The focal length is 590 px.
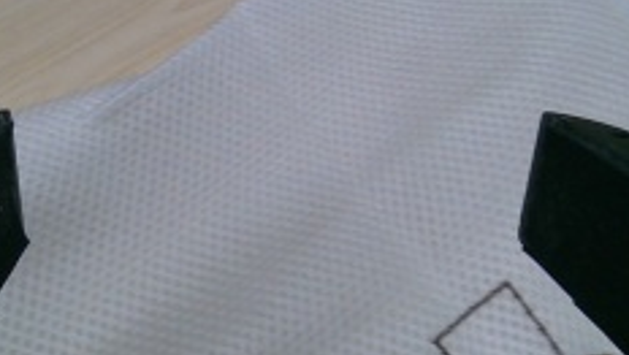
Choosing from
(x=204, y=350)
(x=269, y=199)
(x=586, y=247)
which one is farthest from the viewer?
(x=269, y=199)

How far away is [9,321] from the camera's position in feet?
0.625

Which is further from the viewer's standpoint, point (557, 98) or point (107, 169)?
point (557, 98)

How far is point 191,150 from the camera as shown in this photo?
0.225m

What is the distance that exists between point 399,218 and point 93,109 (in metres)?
0.127

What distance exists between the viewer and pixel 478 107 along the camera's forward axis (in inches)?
9.91

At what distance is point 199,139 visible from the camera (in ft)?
0.747

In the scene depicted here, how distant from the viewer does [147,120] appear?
22.8 centimetres

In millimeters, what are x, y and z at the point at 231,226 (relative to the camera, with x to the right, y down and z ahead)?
(-31, 18, 216)

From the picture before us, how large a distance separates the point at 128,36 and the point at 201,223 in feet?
0.297

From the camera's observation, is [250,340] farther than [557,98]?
No

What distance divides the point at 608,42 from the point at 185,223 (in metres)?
0.201

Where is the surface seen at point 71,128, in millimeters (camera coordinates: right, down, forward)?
(-96, -19, 221)

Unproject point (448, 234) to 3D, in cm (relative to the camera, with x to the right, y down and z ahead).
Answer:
(4.8, 2.1, 22.7)

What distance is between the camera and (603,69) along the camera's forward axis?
26.8cm

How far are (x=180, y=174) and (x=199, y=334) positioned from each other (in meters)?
0.059

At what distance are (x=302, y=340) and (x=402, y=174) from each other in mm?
74

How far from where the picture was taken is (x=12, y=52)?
23.1 centimetres

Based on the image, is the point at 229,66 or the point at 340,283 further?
the point at 229,66

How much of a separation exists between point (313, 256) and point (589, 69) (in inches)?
5.86

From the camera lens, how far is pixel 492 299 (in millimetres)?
220

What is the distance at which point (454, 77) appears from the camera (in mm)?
256

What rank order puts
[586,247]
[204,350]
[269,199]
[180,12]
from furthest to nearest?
[180,12]
[269,199]
[204,350]
[586,247]
